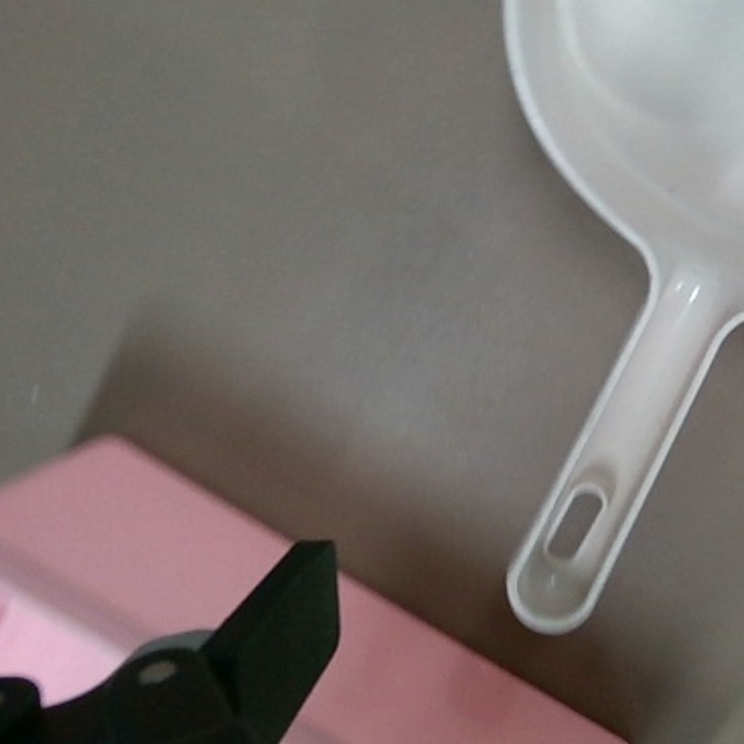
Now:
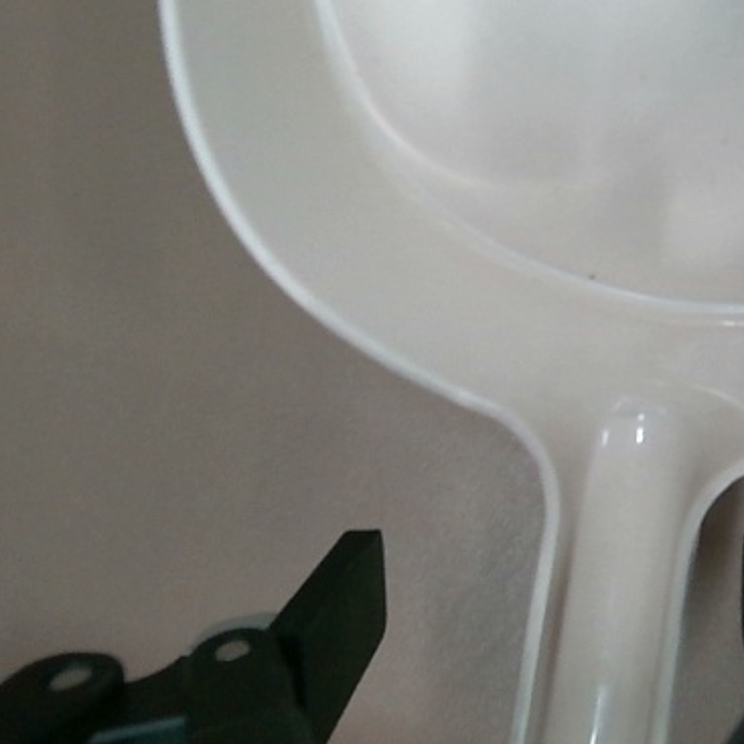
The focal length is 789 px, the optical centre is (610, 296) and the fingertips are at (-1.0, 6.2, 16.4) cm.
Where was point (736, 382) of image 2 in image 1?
out of view
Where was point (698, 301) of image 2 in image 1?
[727, 225]
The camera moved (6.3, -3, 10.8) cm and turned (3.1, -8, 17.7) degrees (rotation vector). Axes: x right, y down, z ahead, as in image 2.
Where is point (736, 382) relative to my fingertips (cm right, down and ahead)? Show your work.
Same point in image 1: out of view, so can't triangulate
Depth ≈ 17.7 cm
Right of the camera = (x - centre x) * depth / focal length = (736 - 610) * 17.7 / 789 = 2.8 cm
Down from the camera = (y - centre y) * depth / focal length = (382 - 296) * 17.7 / 789 = 1.9 cm
Offset = (right, down, depth) - fingertips = (2.8, 1.9, 17.7) - (-1.0, 6.2, 16.4) = (3.8, -4.3, 1.3) cm
Between the fingers? no
